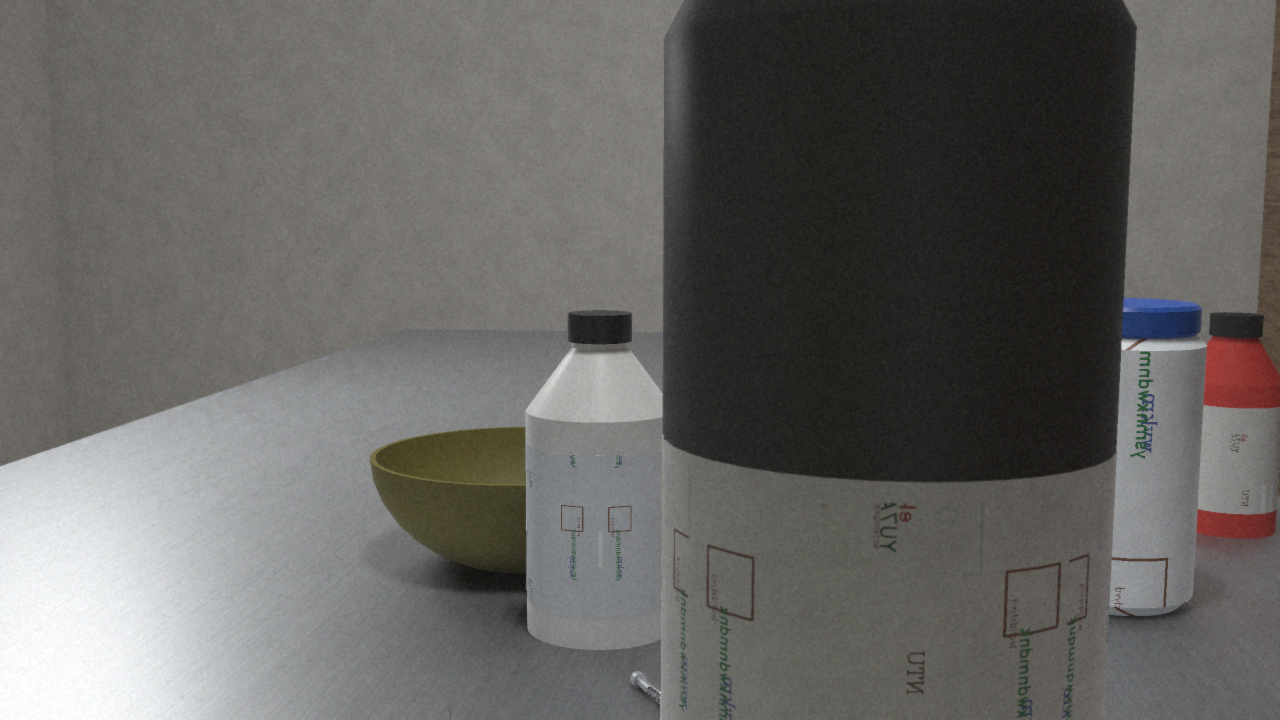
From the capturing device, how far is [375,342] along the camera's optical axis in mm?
1840

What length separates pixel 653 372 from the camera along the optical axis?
1.527 m

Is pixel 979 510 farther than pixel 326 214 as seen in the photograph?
No

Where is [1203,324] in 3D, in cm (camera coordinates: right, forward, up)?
(118.5, 272.8, 7.5)

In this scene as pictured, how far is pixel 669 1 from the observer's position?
119.94 inches

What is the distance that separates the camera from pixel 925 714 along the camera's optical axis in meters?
0.221

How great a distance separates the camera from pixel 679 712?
0.249 meters

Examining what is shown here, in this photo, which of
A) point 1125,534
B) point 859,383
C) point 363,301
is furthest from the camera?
point 363,301

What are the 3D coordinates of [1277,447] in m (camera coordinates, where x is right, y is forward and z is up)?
(0.384, 0.782, -0.053)

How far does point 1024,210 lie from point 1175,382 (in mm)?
448

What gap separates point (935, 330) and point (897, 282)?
10mm

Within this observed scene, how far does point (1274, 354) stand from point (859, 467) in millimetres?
2693

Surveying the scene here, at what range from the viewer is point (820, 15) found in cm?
21.1

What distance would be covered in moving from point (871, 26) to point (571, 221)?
9.871 feet

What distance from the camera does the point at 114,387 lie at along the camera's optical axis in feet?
12.288

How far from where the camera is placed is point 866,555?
218 millimetres

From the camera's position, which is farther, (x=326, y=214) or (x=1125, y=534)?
(x=326, y=214)
